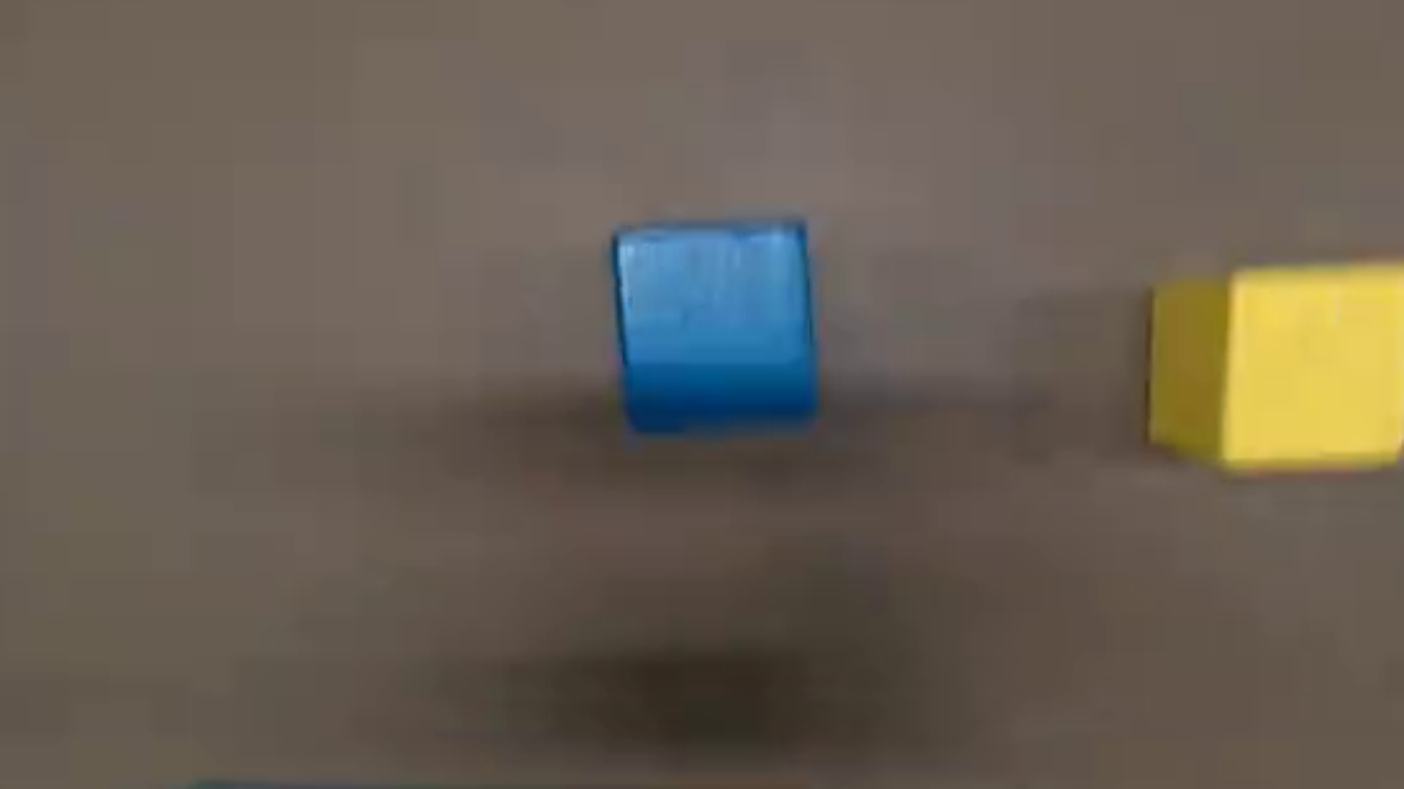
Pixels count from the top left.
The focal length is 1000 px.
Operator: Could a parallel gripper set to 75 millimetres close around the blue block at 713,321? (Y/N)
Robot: Y.
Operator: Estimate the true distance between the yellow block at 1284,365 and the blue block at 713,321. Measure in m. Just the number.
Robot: 0.148
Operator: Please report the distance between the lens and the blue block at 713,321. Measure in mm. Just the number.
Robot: 249
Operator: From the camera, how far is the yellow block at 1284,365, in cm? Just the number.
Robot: 25.4
